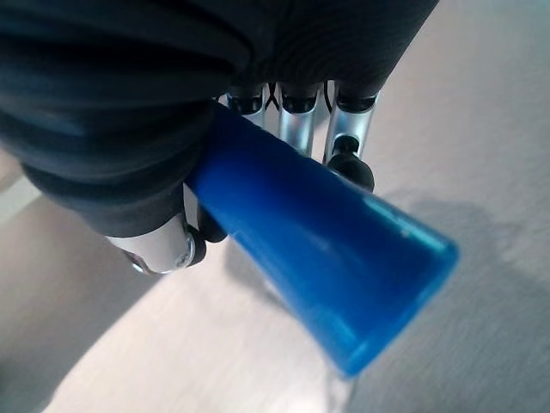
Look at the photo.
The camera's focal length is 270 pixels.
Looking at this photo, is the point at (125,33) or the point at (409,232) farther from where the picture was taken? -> The point at (409,232)
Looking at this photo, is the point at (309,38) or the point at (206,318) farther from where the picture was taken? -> The point at (206,318)
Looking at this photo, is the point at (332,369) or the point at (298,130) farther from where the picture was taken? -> The point at (332,369)
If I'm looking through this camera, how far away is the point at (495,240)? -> 351 mm
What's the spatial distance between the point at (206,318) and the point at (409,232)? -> 347 mm
